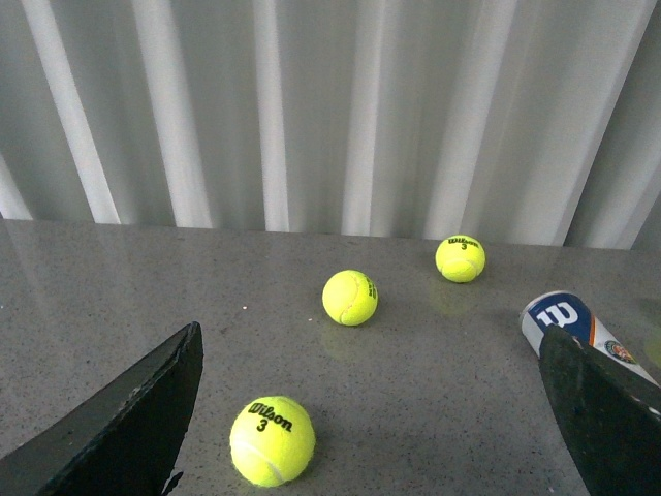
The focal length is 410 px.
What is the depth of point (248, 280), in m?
0.582
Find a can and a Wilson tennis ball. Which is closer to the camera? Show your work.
Can: pixel (561, 309), depth ≈ 42.1 cm
Wilson tennis ball: pixel (460, 253), depth ≈ 57.5 cm
Comparison: 42.1 < 57.5
Closer to the camera: can
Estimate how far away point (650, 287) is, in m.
0.628
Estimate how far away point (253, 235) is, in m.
0.696
